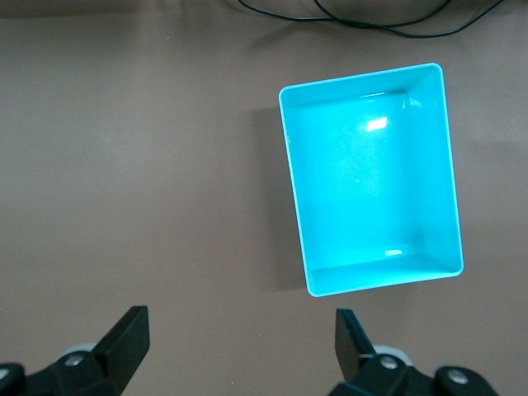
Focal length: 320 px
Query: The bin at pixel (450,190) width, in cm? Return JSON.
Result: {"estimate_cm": 25.5}
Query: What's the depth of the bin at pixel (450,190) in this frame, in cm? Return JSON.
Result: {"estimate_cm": 47.5}
